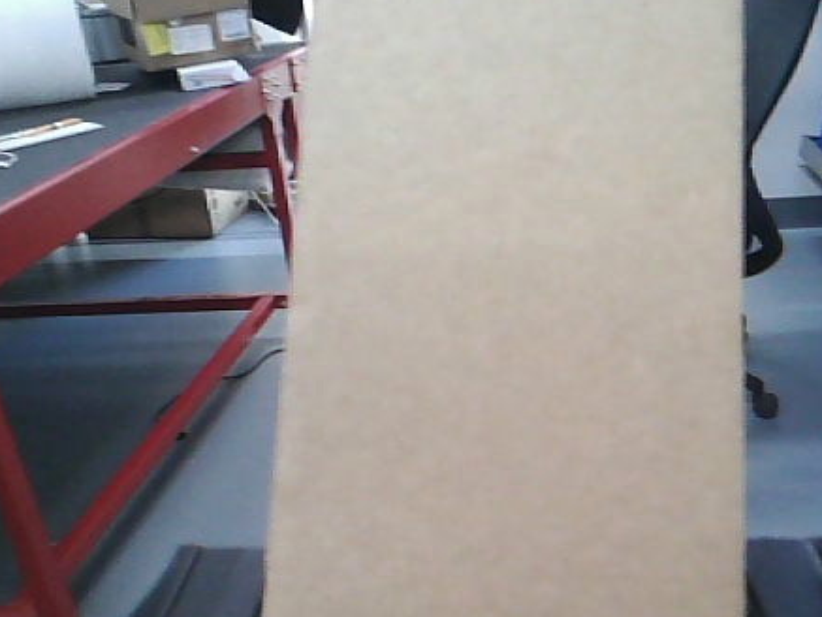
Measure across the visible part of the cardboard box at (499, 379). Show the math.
True size ≈ 4.4 cm
Endpoints: (283, 379), (742, 379)
Size in pixels = 742 − 283 = 459 px
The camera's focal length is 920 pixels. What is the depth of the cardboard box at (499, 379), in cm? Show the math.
Distance = focal length × true size ÷ size in pixels = 920 × 4.4 ÷ 459 = 8.8 cm
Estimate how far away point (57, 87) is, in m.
2.085
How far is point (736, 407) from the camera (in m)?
0.088
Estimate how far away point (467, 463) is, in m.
0.087
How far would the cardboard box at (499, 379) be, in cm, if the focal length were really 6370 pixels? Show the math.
Distance = focal length × true size ÷ size in pixels = 6370 × 4.4 ÷ 459 = 61.1 cm
